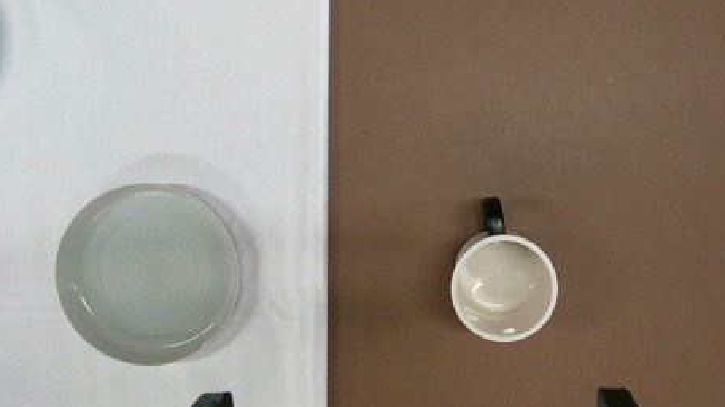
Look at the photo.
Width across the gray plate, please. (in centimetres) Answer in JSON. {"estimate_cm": 18.9}
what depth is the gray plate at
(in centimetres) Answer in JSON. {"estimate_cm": 62.2}
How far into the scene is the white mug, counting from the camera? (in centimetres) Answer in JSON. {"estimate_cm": 62.1}
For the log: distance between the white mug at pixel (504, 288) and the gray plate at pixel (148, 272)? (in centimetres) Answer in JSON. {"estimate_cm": 36.2}
